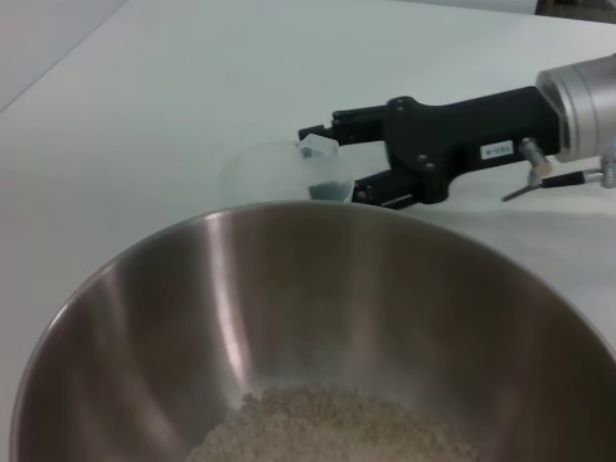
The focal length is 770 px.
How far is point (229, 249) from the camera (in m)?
0.366
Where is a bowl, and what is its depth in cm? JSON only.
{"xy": [236, 304], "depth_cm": 37.1}
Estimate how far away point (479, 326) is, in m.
0.342
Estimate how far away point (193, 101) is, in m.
0.621
